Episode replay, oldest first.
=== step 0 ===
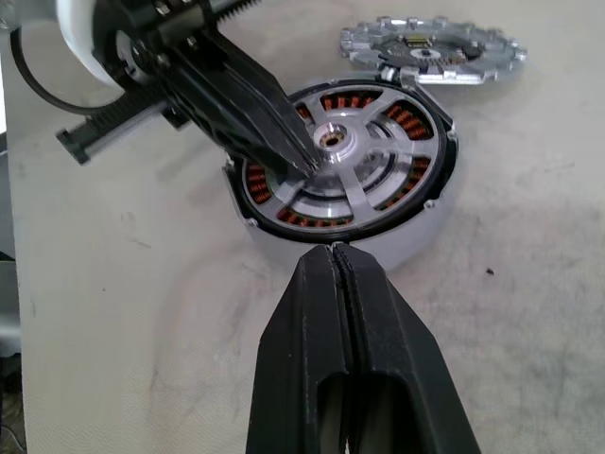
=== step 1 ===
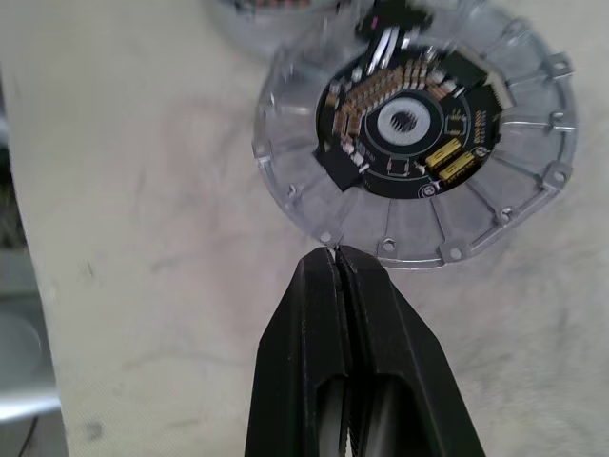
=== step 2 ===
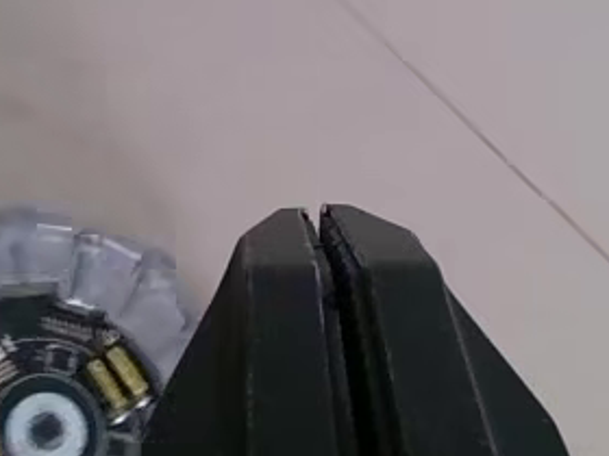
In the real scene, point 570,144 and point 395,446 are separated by ten inches, point to point.
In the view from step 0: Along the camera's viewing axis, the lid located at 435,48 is eight inches out.
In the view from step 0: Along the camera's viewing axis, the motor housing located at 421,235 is six inches out.
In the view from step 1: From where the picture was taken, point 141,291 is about six inches away.
